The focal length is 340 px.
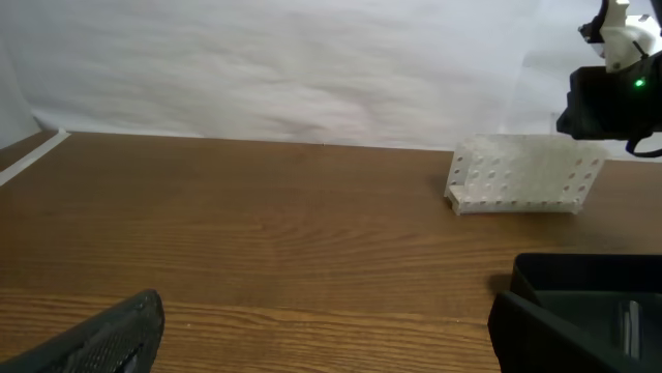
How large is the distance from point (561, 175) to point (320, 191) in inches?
12.66

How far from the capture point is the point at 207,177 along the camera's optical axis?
1.694ft

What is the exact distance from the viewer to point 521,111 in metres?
0.592

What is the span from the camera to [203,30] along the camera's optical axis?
560 mm

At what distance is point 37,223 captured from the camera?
407 millimetres

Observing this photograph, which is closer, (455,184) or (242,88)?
(455,184)

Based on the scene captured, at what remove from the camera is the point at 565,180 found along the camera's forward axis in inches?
17.23

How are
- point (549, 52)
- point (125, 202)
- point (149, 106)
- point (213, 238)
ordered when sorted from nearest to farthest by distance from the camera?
point (213, 238) < point (125, 202) < point (549, 52) < point (149, 106)

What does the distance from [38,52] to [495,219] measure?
0.804 meters

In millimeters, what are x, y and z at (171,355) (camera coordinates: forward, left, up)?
(266, 122, -135)

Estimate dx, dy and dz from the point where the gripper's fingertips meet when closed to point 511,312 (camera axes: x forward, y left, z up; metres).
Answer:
(-0.013, -0.047, 0.004)

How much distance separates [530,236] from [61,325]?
1.658 feet

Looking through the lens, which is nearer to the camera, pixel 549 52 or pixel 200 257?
pixel 200 257

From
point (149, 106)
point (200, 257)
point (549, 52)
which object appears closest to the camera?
point (200, 257)

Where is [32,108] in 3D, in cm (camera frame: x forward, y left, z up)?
(64.6, 56.6, 15.4)

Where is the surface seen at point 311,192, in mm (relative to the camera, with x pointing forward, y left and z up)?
(493, 17, -7)

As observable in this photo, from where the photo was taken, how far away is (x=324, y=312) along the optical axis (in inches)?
12.14

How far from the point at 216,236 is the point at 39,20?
0.523m

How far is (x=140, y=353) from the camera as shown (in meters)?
0.088

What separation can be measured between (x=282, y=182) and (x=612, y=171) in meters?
0.577

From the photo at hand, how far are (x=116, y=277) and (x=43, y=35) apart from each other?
512 mm

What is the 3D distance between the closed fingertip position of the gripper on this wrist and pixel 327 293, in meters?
0.241

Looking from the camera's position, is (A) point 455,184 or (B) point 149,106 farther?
(B) point 149,106

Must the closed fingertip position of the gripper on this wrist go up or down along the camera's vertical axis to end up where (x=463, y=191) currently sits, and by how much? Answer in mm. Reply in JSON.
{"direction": "up", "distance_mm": 31}

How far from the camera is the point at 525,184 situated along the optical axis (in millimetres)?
441

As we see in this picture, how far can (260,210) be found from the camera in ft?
1.461

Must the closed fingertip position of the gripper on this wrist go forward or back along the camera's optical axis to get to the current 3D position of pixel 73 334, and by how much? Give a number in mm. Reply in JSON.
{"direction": "back", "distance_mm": 26}
